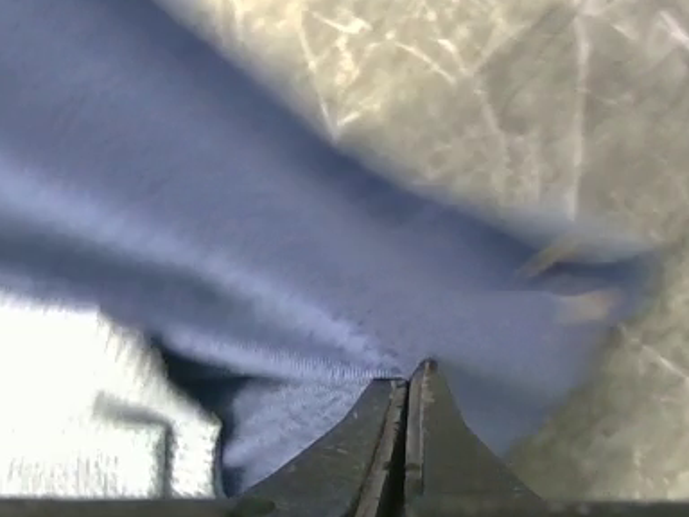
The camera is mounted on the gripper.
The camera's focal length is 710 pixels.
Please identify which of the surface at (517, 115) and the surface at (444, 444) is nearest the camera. the surface at (444, 444)
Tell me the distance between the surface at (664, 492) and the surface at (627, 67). 22.2cm
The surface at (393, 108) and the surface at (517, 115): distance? 8.7cm
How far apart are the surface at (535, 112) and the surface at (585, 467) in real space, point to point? 19.8cm
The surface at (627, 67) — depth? 36.6cm
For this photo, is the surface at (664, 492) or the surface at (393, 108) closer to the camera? the surface at (664, 492)
